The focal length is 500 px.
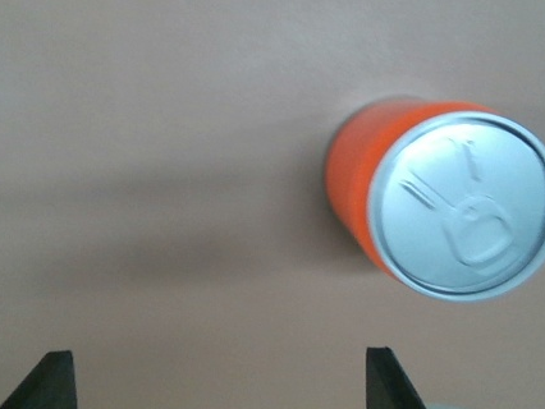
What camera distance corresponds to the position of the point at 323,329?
0.67 metres

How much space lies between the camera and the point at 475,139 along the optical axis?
41.7cm

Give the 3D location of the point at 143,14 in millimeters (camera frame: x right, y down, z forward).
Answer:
(-153, -227, 572)

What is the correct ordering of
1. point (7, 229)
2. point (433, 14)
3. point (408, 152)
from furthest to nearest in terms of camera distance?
point (7, 229) > point (433, 14) > point (408, 152)

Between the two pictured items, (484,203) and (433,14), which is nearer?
(484,203)

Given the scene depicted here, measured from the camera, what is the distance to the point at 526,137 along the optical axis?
41.5 cm

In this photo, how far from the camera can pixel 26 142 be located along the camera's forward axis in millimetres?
602

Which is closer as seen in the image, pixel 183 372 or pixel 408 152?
pixel 408 152

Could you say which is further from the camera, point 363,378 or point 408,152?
point 363,378

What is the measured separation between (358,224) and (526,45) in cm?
33.5

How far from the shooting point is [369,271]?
652mm

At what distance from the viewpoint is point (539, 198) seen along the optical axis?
0.43 m

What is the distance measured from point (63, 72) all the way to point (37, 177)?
0.447 feet

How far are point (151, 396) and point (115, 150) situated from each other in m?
0.34

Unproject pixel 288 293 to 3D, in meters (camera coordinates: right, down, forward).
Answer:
(0.020, 0.115, 0.656)

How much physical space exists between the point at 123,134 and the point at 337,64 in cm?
27.6

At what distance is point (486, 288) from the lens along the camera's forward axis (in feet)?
1.48

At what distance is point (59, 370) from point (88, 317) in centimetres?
55.8

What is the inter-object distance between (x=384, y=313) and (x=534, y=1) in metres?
0.43

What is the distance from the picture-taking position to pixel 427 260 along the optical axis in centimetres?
44.1

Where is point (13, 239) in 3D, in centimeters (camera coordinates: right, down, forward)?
(-33.6, 4.6, 63.0)

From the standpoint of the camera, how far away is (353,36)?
58.5cm

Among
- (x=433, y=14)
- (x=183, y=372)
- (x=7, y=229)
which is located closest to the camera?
(x=433, y=14)
